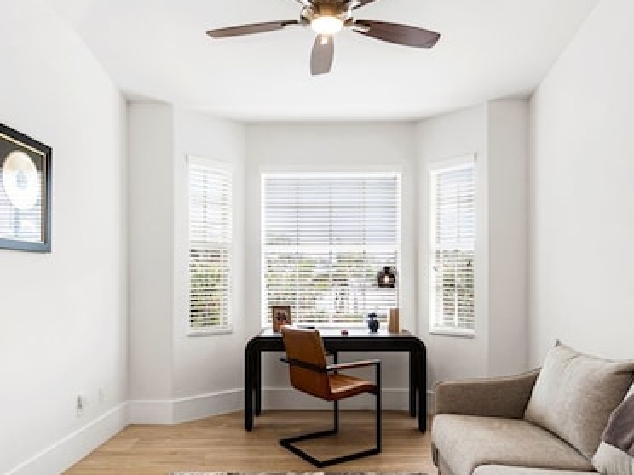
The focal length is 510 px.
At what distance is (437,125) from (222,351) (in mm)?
2825

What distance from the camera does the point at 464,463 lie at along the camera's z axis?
2224 mm

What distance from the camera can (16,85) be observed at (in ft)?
9.24

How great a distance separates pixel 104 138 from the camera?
3.93 m

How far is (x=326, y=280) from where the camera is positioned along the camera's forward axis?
4.92 meters

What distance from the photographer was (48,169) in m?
3.07

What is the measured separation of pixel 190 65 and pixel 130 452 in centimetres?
273

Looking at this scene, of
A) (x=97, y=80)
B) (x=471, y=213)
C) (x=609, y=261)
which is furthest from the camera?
(x=471, y=213)

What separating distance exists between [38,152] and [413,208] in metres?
3.12

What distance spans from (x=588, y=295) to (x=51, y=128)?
337 cm

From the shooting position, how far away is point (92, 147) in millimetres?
3730

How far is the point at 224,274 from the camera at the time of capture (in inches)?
185

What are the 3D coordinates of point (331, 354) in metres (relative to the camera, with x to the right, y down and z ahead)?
(0.13, 1.03, 4.43)

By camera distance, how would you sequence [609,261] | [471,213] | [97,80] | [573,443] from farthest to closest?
[471,213], [97,80], [609,261], [573,443]

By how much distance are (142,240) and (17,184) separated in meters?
1.59

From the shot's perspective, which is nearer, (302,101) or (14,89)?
(14,89)

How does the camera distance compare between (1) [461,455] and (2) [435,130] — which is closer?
(1) [461,455]

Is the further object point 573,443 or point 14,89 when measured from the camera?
point 14,89

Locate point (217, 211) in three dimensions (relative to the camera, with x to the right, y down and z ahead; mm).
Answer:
(-896, -221, 4707)

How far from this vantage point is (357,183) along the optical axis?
195 inches

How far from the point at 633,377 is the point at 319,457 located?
1.99 meters

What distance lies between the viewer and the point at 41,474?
2888 millimetres

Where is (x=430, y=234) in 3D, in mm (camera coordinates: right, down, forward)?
(1045, -22, 4707)
